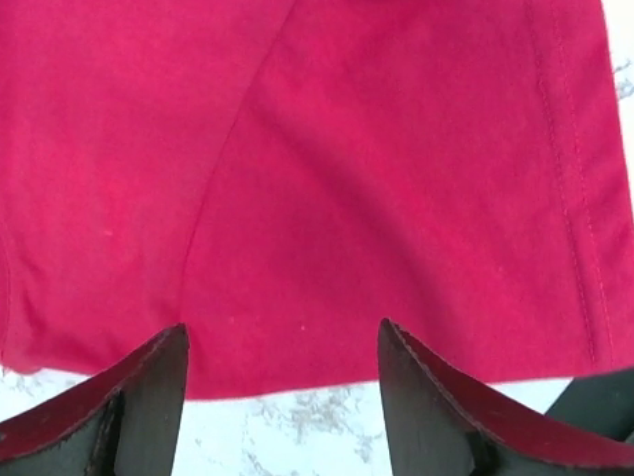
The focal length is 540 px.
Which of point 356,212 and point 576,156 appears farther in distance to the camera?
point 356,212

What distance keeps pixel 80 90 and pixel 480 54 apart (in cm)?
16.8

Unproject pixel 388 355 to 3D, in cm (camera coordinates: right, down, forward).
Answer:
(1.7, 2.9, 13.2)

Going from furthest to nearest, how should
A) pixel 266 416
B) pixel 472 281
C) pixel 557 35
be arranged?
pixel 266 416
pixel 472 281
pixel 557 35

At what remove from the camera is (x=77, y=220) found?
0.828ft

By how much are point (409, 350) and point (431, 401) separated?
0.02 meters

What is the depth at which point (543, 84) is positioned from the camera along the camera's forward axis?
189 millimetres

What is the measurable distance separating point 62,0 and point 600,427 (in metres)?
0.28

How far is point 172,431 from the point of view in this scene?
0.12m

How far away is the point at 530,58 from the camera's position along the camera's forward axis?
18.8cm

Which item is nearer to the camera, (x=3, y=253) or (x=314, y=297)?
(x=314, y=297)

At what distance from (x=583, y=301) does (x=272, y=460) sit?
6.16 inches

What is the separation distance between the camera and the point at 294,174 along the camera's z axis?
21.9 centimetres

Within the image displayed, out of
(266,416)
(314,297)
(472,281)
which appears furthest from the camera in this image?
(266,416)

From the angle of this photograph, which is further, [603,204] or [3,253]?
[3,253]

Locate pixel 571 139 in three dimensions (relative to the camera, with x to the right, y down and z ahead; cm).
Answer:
(8.7, -3.3, 19.0)

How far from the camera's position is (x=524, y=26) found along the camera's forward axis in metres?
0.19

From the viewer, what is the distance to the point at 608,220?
0.630ft

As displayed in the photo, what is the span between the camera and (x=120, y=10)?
22.4 cm

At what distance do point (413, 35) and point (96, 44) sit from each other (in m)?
0.13

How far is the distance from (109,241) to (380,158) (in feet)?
0.43

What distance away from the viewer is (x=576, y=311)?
0.20 meters

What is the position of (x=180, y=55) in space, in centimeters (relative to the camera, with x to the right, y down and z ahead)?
(-5.6, -7.4, 22.2)
